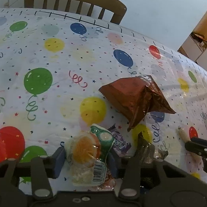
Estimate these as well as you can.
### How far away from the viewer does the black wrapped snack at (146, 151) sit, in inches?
6.8

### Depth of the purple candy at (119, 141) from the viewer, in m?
0.182

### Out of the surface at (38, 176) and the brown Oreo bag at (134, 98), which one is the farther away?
brown Oreo bag at (134, 98)

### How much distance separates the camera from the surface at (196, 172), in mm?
213

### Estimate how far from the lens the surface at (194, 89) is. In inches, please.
14.2

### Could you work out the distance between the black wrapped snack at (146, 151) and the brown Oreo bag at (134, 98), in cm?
6.8

